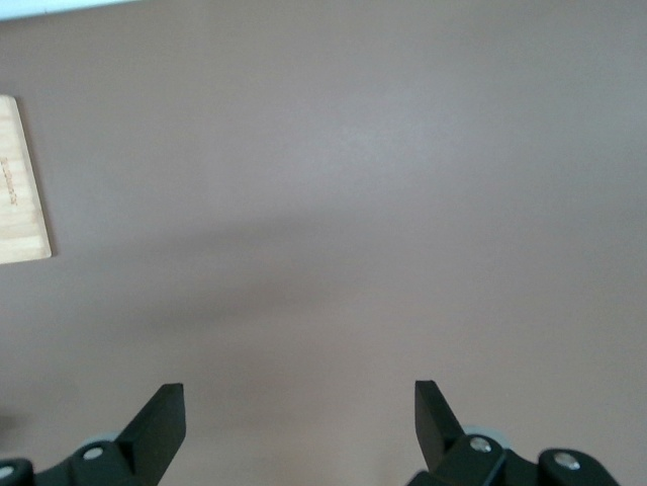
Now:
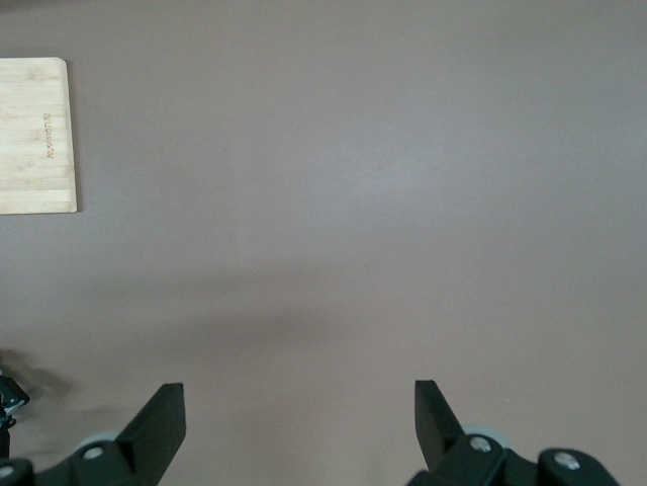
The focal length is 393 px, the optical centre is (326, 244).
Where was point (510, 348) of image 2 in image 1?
[505, 348]
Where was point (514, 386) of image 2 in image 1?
[511, 383]
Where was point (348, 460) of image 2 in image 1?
[356, 469]
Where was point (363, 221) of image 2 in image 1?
[350, 237]
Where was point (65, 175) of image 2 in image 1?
[33, 221]
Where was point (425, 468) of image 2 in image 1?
on the gripper
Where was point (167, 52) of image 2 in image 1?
[124, 78]
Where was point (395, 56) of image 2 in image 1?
[368, 62]
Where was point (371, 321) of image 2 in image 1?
[367, 336]
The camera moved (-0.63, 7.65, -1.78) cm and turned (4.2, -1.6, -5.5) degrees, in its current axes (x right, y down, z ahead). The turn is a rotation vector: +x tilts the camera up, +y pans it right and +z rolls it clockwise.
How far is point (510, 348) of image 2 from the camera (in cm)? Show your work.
In image 1: (505, 348)
Lens distortion: small
Corrected for the turn = (505, 348) rotated by (-4.2, 1.6, 5.5) degrees = (510, 399)
Parallax in y = 399 - 348 = 51 px
Pixels from centre = 399 - 244 = 155 px
Depth = (focal length * move down - pixels from centre * move ahead) / parallax = (393 * 7.65 - 155 * (-1.78)) / 51 = (3006.45 - (-275.9)) / 51 = 3282.35 / 51 = 64.4 cm
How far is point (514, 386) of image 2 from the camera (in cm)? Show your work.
In image 1: (511, 383)
Lens distortion: small
Corrected for the turn = (511, 383) rotated by (-4.2, 1.6, 5.5) degrees = (514, 437)
Parallax in y = 437 - 386 = 51 px
Pixels from centre = 437 - 244 = 193 px
Depth = (focal length * move down - pixels from centre * move ahead) / parallax = (393 * 7.65 - 193 * (-1.78)) / 51 = (3006.45 - (-343.54)) / 51 = 3349.99 / 51 = 65.7 cm
